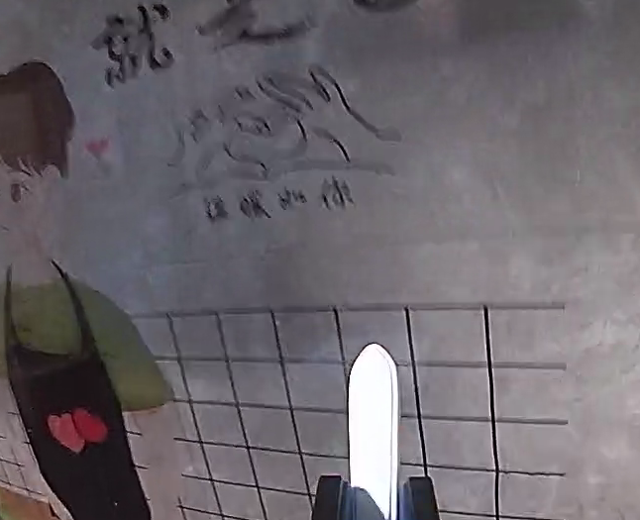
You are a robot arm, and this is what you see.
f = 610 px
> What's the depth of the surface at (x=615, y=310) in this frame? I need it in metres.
0.257 metres
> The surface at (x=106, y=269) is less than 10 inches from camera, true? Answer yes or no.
no
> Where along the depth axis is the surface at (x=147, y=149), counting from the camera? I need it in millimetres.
369 millimetres
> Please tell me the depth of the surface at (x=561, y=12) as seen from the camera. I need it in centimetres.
24.1 centimetres
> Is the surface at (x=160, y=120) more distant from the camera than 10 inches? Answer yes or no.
yes
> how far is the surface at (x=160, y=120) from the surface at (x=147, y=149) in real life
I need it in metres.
0.022 metres
